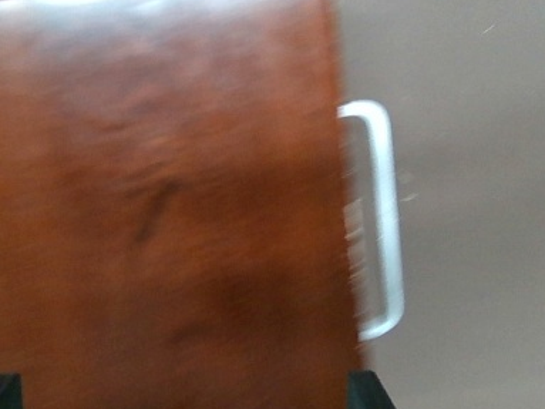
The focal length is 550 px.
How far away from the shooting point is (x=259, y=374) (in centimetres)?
34.1

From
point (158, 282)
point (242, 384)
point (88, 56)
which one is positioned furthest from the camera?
point (242, 384)

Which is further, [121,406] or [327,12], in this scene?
[121,406]

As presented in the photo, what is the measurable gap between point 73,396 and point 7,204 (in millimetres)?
126

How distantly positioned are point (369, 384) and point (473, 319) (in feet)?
1.559

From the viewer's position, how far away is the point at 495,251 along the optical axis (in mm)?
560

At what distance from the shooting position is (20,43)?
277mm

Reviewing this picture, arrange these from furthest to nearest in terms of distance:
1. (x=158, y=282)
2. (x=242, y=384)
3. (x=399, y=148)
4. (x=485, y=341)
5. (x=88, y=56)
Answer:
(x=485, y=341), (x=399, y=148), (x=242, y=384), (x=158, y=282), (x=88, y=56)

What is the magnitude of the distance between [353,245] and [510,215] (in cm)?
29.0

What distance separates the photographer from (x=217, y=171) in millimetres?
305

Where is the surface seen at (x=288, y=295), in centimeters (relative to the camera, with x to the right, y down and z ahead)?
(0.9, 5.3, 32.9)

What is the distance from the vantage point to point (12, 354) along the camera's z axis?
322 millimetres

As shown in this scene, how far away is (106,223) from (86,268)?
30 mm

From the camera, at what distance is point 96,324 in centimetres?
32.2

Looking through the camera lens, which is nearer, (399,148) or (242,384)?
(242,384)

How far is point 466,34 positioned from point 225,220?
0.316 metres

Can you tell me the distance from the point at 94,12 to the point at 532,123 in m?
0.417

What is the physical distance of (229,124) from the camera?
299 millimetres

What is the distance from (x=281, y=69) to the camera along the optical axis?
0.965 ft

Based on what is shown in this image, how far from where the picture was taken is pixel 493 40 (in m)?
0.504

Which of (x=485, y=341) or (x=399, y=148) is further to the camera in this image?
(x=485, y=341)

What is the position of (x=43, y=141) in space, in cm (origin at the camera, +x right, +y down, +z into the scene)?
(-12.6, -3.4, 29.1)

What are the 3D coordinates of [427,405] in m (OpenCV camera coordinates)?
(0.161, 0.210, 0.601)
